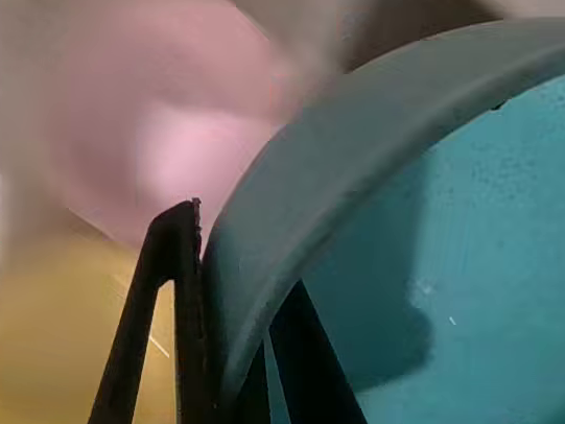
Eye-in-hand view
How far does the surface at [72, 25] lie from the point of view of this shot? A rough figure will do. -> 33 centimeters
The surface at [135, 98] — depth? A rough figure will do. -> 35 centimeters
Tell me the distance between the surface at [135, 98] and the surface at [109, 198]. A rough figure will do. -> 5 centimeters
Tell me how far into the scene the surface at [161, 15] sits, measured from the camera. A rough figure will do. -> 36 centimeters
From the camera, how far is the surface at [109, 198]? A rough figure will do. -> 35 centimeters
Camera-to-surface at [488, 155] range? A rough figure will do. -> 15 centimeters
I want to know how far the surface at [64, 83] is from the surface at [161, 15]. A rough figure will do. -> 6 centimeters
